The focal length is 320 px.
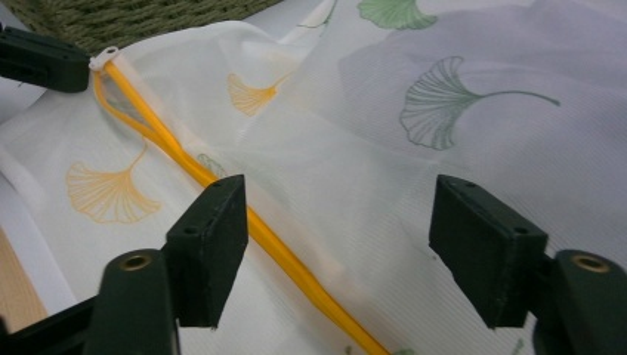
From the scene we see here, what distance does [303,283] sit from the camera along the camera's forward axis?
0.130 metres

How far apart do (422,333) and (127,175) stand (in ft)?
0.552

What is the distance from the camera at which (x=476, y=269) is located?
7.6 centimetres

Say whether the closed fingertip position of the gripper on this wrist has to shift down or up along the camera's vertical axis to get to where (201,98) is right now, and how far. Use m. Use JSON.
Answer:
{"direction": "up", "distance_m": 0.057}

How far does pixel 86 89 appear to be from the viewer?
20.7 centimetres

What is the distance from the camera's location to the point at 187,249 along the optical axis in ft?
0.216

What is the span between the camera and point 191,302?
68 millimetres

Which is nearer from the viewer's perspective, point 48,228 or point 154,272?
point 154,272

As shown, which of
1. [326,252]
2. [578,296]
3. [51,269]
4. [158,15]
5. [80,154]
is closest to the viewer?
[578,296]

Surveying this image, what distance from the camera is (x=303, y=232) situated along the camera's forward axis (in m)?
0.146

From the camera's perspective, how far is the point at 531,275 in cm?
6.8

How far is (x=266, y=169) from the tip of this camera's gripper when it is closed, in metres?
0.069

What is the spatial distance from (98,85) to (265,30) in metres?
0.160

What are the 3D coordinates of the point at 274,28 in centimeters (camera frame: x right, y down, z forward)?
(-3.7, -14.3, 30.9)

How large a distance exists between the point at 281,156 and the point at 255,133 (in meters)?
0.026

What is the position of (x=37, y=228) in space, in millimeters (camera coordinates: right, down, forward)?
(-151, 28, 175)

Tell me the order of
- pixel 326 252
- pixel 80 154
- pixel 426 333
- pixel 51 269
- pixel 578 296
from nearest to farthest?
pixel 578 296 → pixel 426 333 → pixel 326 252 → pixel 51 269 → pixel 80 154

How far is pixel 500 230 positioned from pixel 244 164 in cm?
13.3

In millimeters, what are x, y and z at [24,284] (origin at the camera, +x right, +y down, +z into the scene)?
(-146, 54, 161)

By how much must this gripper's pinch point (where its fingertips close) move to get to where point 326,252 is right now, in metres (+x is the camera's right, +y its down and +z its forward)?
(-0.003, 0.025, 0.022)

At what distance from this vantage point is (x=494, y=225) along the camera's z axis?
71mm

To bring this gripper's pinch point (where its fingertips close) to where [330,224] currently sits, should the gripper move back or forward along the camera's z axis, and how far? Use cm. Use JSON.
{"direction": "forward", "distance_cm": 3.1}

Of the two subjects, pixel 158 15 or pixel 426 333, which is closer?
pixel 426 333

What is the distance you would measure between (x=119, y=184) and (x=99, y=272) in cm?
4.9

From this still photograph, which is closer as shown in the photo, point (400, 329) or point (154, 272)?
point (154, 272)

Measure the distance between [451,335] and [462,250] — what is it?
41mm

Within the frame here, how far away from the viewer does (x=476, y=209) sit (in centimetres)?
7.8
